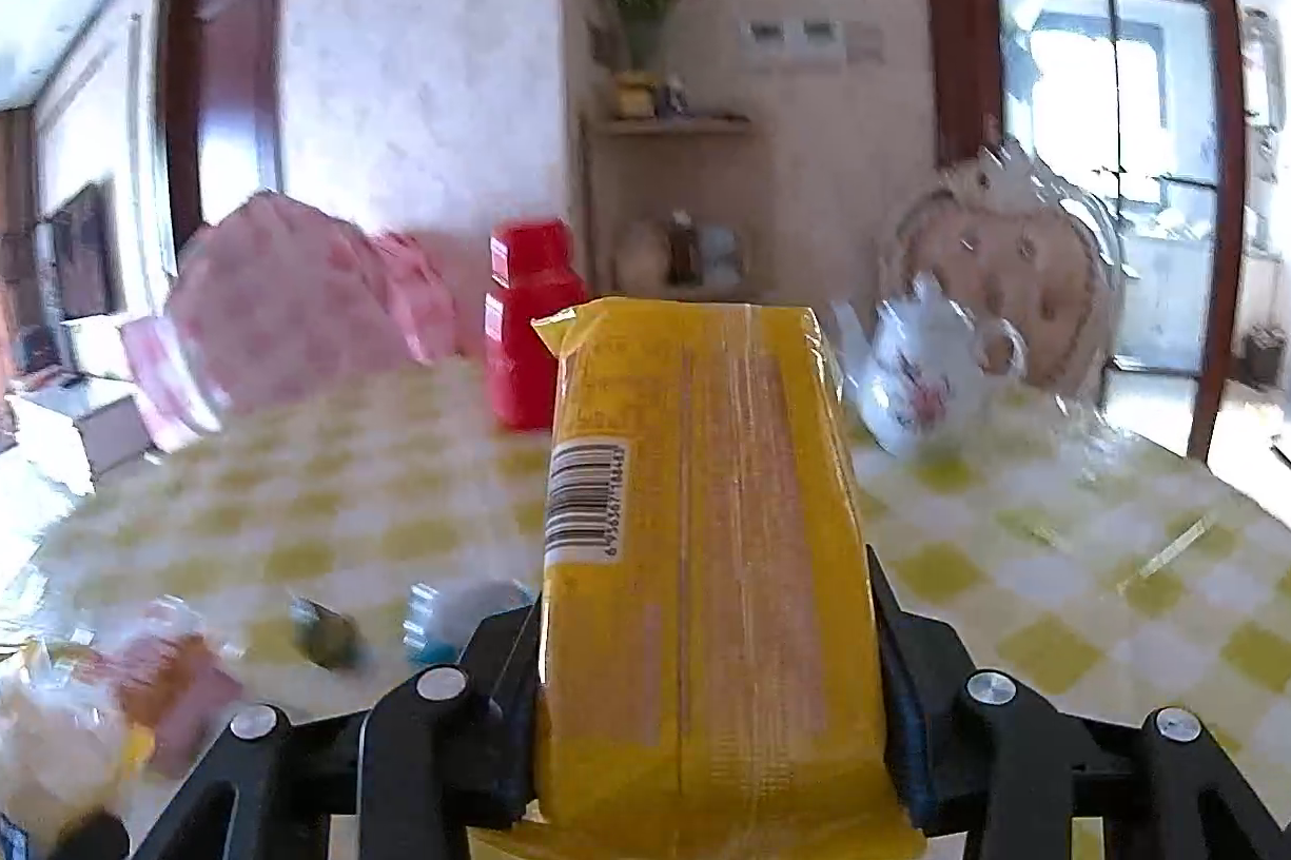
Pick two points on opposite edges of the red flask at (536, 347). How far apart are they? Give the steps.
Actual size ~ 23.3 cm
Edges: (536, 221), (536, 429)
Size in the image = 429 - 221 = 208 px
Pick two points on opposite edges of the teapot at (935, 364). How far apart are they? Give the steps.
Actual size ~ 14.3 cm
Edges: (912, 296), (961, 439)
Size in the image = sqrt((961 - 912)**2 + (439 - 296)**2) = 151 px
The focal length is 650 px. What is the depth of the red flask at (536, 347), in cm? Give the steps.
Distance from the camera = focal length * actual size / size in the image = 650 * 23.3 / 208 = 72.8 cm
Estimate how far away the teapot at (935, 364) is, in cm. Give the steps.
Distance from the camera = focal length * actual size / size in the image = 650 * 14.3 / 151 = 61.6 cm
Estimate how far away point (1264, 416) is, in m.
2.466
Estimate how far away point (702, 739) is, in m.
0.075
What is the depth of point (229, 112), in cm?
165.3
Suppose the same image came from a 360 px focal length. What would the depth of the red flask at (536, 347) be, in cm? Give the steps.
Distance from the camera = focal length * actual size / size in the image = 360 * 23.3 / 208 = 40.3 cm
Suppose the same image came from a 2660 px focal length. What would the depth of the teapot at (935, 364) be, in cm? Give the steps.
Distance from the camera = focal length * actual size / size in the image = 2660 * 14.3 / 151 = 251.9 cm
